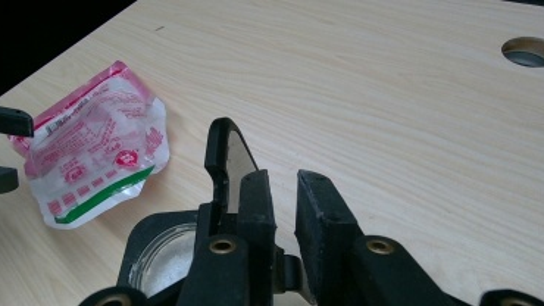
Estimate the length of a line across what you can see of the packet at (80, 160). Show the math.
True span ≈ 14.9 cm
Edge pixels: (32, 194), (163, 103)
Span in the image = sqrt((163 - 32)^2 + (194 - 103)^2) = 160 px
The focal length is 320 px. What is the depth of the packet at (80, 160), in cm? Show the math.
Distance from the camera = focal length * true span / span in the image = 320 * 14.9 / 160 = 29.8 cm
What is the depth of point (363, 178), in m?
0.276
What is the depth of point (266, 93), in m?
0.355
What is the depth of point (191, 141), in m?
0.334
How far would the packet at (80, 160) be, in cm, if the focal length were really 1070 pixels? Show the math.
Distance from the camera = focal length * true span / span in the image = 1070 * 14.9 / 160 = 99.6 cm
